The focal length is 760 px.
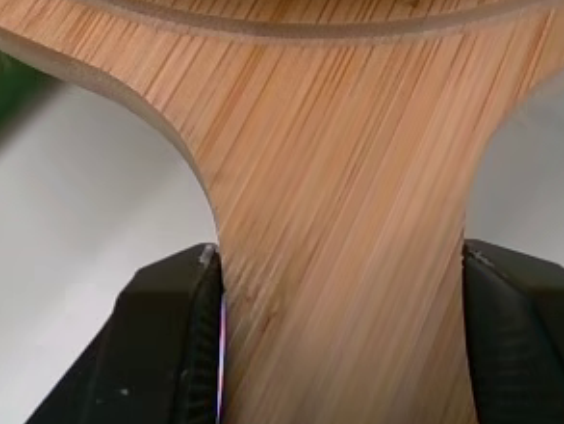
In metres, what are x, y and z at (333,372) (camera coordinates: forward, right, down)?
(0.090, 0.006, 0.019)

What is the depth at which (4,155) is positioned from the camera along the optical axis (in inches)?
8.63

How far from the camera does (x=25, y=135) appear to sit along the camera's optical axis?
22.3 centimetres

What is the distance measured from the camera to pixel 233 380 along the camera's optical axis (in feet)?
0.294

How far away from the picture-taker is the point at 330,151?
0.329ft

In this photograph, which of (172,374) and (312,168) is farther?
(312,168)

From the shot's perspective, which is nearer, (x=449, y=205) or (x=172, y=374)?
(x=172, y=374)

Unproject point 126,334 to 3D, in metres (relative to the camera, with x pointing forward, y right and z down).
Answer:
(0.073, -0.015, 0.012)

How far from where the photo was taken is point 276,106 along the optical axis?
0.103 metres

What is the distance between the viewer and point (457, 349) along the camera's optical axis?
0.301ft

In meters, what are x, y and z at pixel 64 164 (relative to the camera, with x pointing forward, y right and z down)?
(0.219, -0.063, -0.014)

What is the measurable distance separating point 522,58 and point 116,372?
0.070 m

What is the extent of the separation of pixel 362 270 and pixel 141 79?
4.1cm

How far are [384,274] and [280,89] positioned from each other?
0.029 m

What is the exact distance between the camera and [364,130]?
0.101 metres

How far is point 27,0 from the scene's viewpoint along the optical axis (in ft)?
0.365

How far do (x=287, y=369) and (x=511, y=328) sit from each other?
0.087ft

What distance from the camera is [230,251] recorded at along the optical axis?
0.096 m

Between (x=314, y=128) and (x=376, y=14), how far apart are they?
0.063 ft

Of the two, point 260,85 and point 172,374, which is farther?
point 260,85

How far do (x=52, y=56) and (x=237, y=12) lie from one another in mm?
28
